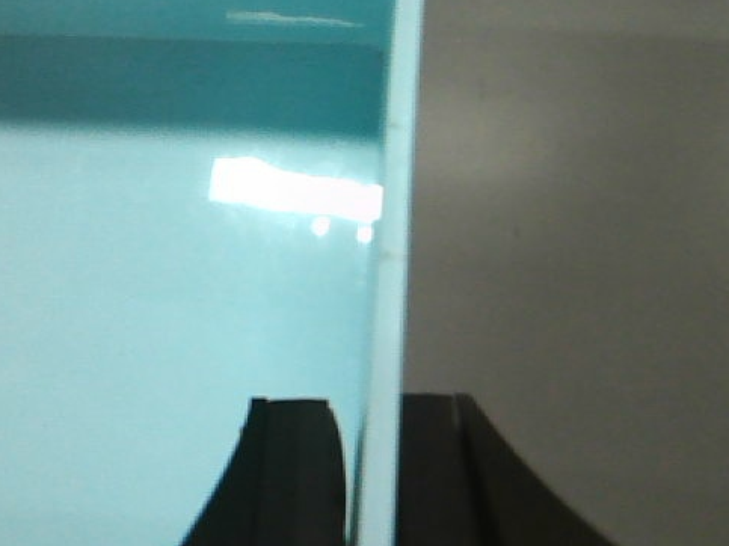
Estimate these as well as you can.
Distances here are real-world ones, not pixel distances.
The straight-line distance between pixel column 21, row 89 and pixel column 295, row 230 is 0.09 m.
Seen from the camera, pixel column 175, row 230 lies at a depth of 0.21 m.
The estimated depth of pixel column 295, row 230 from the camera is 0.21 m.
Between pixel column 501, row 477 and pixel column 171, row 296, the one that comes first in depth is pixel column 501, row 477.
